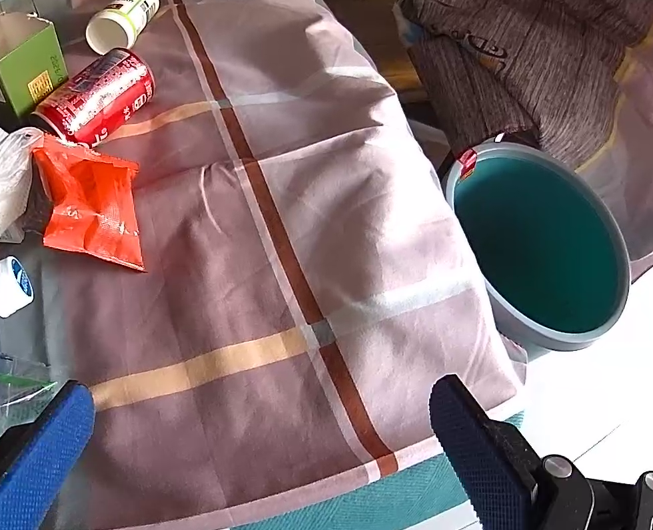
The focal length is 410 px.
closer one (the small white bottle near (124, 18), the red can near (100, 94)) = red can
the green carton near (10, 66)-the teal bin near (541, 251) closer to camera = green carton
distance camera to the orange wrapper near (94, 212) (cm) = 19.7
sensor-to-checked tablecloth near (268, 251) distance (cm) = 24.4
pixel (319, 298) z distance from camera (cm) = 23.1
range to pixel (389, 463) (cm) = 17.9
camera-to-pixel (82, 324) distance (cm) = 20.6
